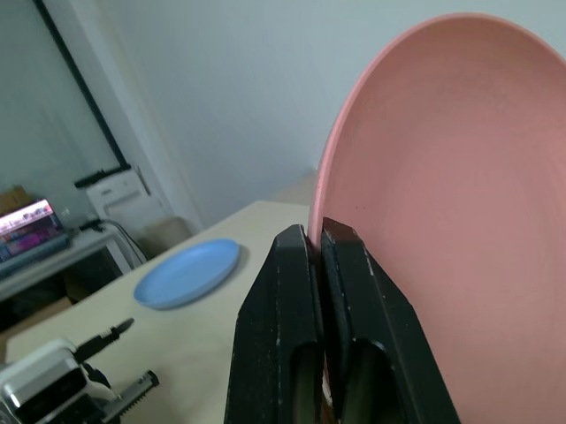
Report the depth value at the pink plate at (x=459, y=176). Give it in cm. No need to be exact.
Somewhere near 14 cm.

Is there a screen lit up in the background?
Yes, at the left

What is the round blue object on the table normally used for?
It looks like a plate, which is used for serving food.

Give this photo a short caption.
Gripper holding a pink plate

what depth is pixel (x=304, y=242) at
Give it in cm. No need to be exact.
8 cm from the camera.

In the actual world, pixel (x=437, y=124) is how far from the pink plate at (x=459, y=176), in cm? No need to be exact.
2 cm

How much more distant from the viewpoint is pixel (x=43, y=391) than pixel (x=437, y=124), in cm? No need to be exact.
Looks like 8 cm.

